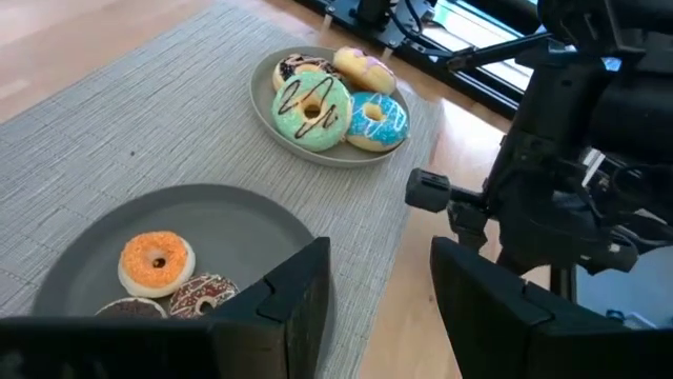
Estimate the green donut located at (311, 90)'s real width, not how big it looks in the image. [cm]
About 8.3 cm
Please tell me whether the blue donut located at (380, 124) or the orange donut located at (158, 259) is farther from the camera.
The blue donut
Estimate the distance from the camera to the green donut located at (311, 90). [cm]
About 35.4 cm
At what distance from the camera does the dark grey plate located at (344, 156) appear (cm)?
About 38.8 cm
